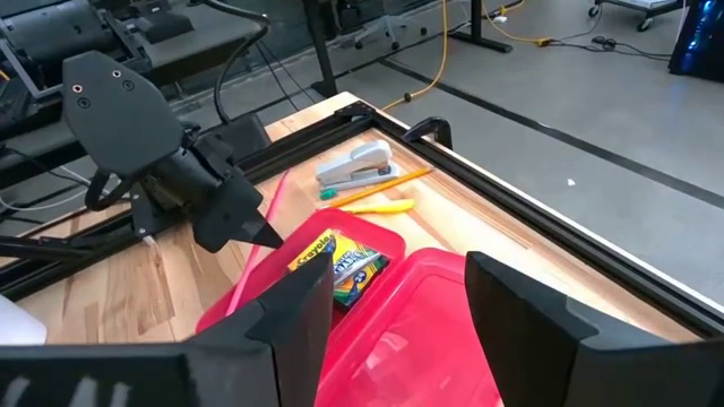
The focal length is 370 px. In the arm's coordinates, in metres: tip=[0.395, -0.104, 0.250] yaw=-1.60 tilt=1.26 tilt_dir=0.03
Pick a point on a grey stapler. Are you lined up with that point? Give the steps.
Grey stapler: at (353, 167)
Going straight down, the gripper lands: below the image
Error right in the image ~ -0.074 m
Error up in the image ~ 0.383 m
Image right, in the arm's axes = (cos(yaw), sin(yaw)) = (cos(-1.60), sin(-1.60)) = (-0.029, -1.000)
Image up, in the arm's axes = (-sin(yaw), cos(yaw)) = (1.000, -0.029)
Move = error right * image right + error up * image up = -0.074 * (-0.029, -1.000) + 0.383 * (1.000, -0.029) = (0.385, 0.063) m
Target = tip + move = (0.395, -0.104) + (0.385, 0.063) = (0.780, -0.041) m
Distance to move = sqrt(0.385**2 + 0.063**2) = 0.390 m
Lined up (within 0.02 m)? 0.390 >= 0.02, so no
